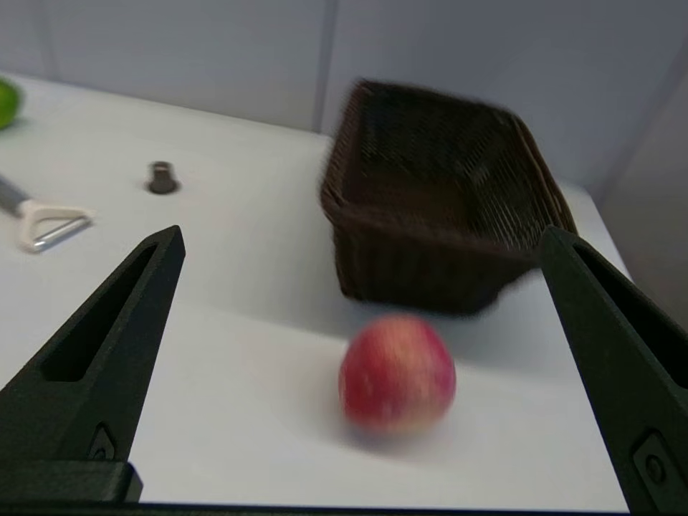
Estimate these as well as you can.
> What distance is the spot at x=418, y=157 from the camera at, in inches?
23.6 in from the camera.
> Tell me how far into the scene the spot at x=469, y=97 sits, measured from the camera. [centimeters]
Looks like 61.3 cm.
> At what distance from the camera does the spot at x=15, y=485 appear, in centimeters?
The depth is 5.3 cm.
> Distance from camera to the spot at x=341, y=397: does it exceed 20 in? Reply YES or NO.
NO
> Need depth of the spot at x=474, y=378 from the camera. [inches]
Depth: 15.1 in.
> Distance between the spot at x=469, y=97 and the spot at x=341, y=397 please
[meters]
approx 0.452 m
